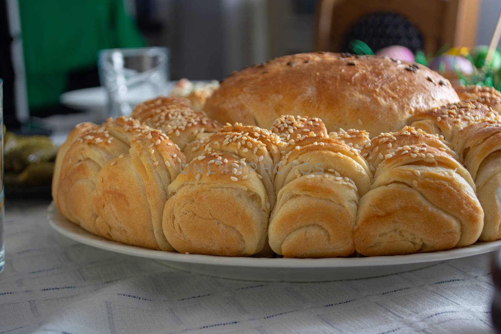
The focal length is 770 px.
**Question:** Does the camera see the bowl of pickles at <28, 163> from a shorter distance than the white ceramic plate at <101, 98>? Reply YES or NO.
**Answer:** YES

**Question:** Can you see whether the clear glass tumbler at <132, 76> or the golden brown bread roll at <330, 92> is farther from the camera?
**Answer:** The clear glass tumbler

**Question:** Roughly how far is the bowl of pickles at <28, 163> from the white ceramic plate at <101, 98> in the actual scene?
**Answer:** 30.4 centimeters

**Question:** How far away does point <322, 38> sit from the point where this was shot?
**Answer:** 129.6 centimeters

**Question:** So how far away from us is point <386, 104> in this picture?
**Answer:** 63.1 centimeters

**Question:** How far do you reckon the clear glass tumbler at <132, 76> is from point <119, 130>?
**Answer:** 33.9 centimeters

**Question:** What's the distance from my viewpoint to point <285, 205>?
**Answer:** 57.1 centimeters

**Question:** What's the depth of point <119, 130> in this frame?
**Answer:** 62.8 centimeters

